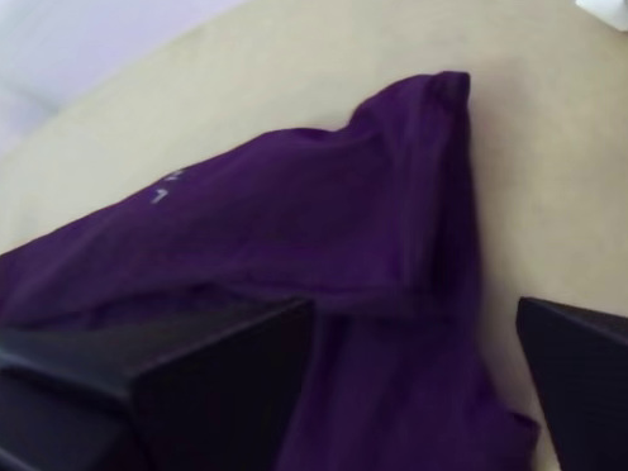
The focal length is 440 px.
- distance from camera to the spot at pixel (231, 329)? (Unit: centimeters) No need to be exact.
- About 7 centimeters
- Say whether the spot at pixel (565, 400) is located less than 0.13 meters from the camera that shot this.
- Yes
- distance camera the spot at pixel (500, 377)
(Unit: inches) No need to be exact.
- About 7 inches
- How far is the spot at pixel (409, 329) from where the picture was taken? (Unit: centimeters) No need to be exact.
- About 19 centimeters
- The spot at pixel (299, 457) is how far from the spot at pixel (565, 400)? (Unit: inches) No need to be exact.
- About 6 inches
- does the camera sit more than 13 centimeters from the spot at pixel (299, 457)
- Yes
